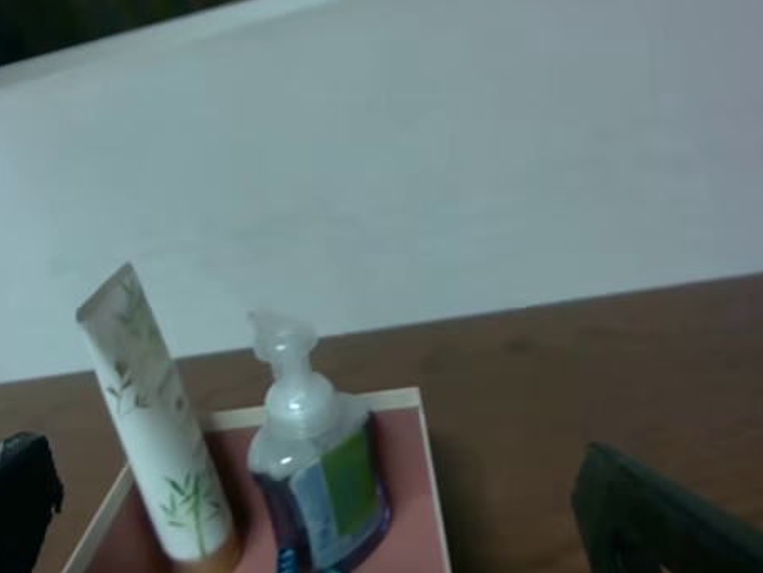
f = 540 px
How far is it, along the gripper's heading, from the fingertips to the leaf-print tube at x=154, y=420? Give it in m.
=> That'd be 0.171 m.
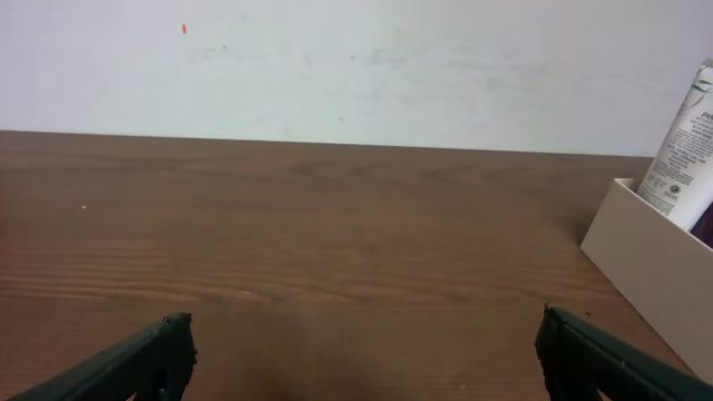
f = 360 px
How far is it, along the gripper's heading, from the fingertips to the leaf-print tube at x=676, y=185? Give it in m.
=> That'd be 0.216 m.
